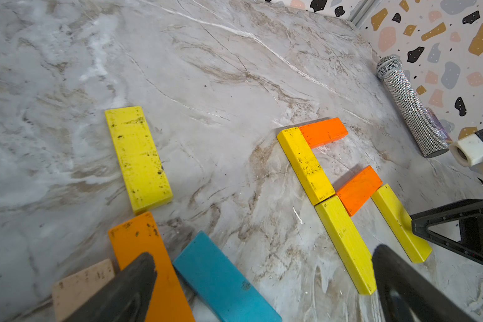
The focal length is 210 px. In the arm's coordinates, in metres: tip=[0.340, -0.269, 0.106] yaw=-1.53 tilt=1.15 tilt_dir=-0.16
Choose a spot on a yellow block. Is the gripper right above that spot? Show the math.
Yellow block: at (144, 176)
Spot straight below the gripper: (213, 279)
Gap right in the picture ≈ -0.064 m
Gap up in the picture ≈ 0.065 m
Picture right, in the arm's axes = (cos(yaw), sin(yaw)) = (cos(-1.53), sin(-1.53)) = (0.041, -0.999)
Picture up, in the arm's axes = (-sin(yaw), cos(yaw)) = (0.999, 0.041)
Move = gap right × picture right + gap up × picture up = -0.064 × (0.041, -0.999) + 0.065 × (0.999, 0.041) = (0.062, 0.067) m
New position = tip + move = (0.340, -0.269) + (0.062, 0.067) = (0.402, -0.202) m
Length of the move = √(0.062² + 0.067²) = 0.091 m
Lined up (within 0.02 m)? 0.091 ≥ 0.02, so no
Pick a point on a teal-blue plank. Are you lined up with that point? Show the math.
Teal-blue plank: at (219, 283)
Spot straight below the gripper: (213, 279)
Gap right in the picture ≈ 0.005 m
Gap up in the picture ≈ -0.002 m
Picture right, in the arm's axes = (cos(yaw), sin(yaw)) = (cos(-1.53), sin(-1.53)) = (0.041, -0.999)
Picture up, in the arm's axes = (-sin(yaw), cos(yaw)) = (0.999, 0.041)
Move = gap right × picture right + gap up × picture up = 0.005 × (0.041, -0.999) + (-0.002) × (0.999, 0.041) = (-0.002, -0.005) m
New position = tip + move = (0.340, -0.269) + (-0.002, -0.005) = (0.338, -0.274) m
Length of the move = √((-0.002)² + (-0.005)²) = 0.005 m
Lined up (within 0.02 m)? 0.005 < 0.02, so yes
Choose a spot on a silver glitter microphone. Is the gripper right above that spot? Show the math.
Silver glitter microphone: at (432, 144)
Spot straight below the gripper: (213, 279)
Gap right in the picture ≈ 0.375 m
Gap up in the picture ≈ 0.205 m
Picture right, in the arm's axes = (cos(yaw), sin(yaw)) = (cos(-1.53), sin(-1.53)) = (0.041, -0.999)
Picture up, in the arm's axes = (-sin(yaw), cos(yaw)) = (0.999, 0.041)
Move = gap right × picture right + gap up × picture up = 0.375 × (0.041, -0.999) + 0.205 × (0.999, 0.041) = (0.220, -0.366) m
New position = tip + move = (0.340, -0.269) + (0.220, -0.366) = (0.560, -0.635) m
Length of the move = √(0.220² + (-0.366)²) = 0.427 m
Lined up (within 0.02 m)? 0.427 ≥ 0.02, so no
